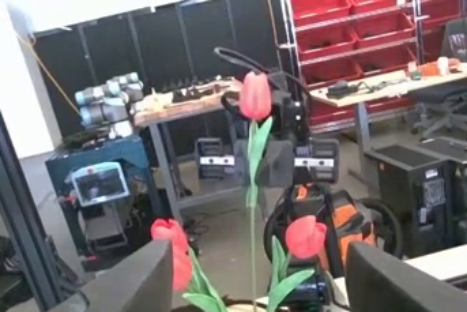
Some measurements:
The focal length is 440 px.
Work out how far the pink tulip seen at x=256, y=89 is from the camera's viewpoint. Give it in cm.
46
